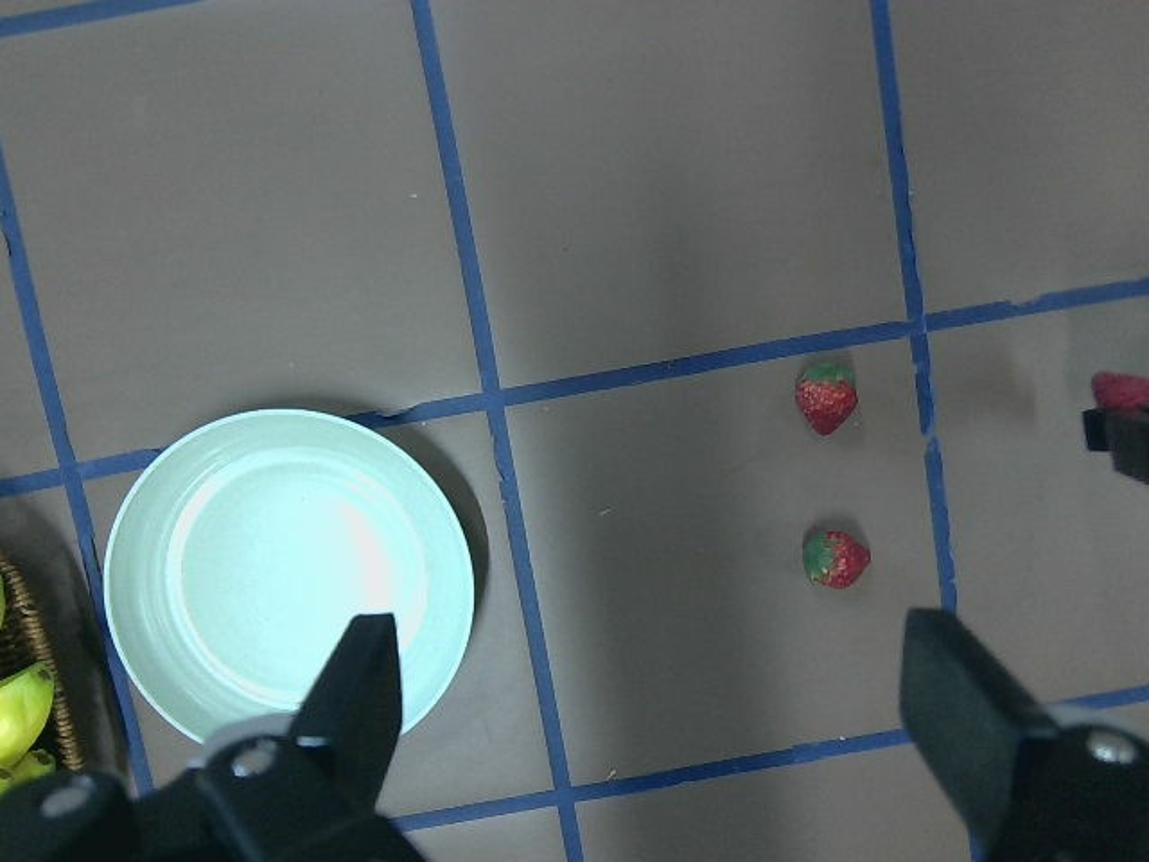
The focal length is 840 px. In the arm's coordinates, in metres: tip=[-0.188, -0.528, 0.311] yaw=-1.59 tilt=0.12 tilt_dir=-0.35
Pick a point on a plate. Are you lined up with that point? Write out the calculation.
Plate: at (277, 525)
Going straight down, the gripper lands at: (602, 449)
Error right in the image: about -0.174 m
Error up in the image: about -0.036 m
Image right, in the arm's axes = (cos(yaw), sin(yaw)) = (cos(-1.59), sin(-1.59)) = (-0.019, -1.000)
Image up, in the arm's axes = (-sin(yaw), cos(yaw)) = (1.000, -0.019)
Move = error right * image right + error up * image up = -0.174 * (-0.019, -1.000) + (-0.036) * (1.000, -0.019) = (-0.033, 0.175) m
Target = tip + move = (-0.188, -0.528) + (-0.033, 0.175) = (-0.221, -0.353) m
Length of the move = sqrt((-0.033)^2 + 0.175^2) = 0.178 m
Lined up (within 0.02 m)? 0.178 >= 0.02, so no
